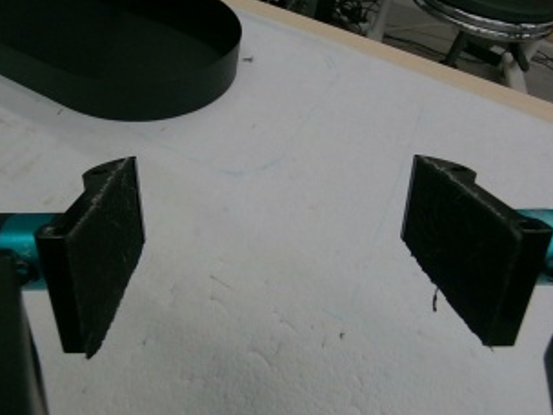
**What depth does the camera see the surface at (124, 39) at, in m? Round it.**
The depth is 0.31 m.

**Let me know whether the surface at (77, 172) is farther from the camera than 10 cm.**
yes

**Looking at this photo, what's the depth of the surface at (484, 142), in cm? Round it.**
30 cm from the camera.

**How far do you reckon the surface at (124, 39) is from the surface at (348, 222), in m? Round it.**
roughly 0.24 m

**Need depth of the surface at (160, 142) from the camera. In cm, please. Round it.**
Looks like 24 cm.

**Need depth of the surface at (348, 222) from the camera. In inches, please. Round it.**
Approximately 9 in.

